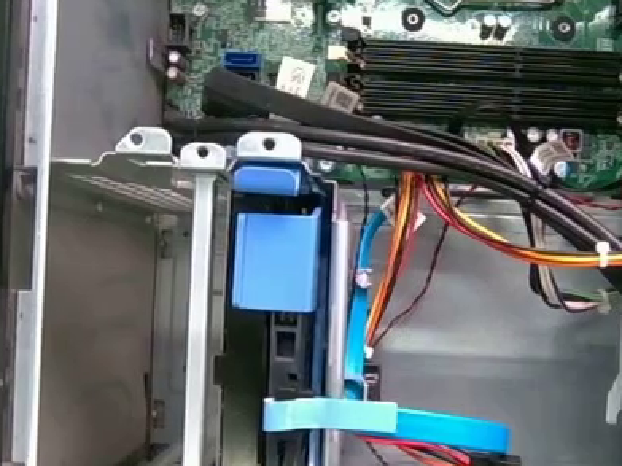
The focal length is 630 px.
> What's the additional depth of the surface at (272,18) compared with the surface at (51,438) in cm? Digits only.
10.9
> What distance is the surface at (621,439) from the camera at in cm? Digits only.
30.5
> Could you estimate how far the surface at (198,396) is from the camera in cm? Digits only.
17.5
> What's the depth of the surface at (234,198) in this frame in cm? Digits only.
17.9
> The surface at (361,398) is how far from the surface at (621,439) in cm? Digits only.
16.6
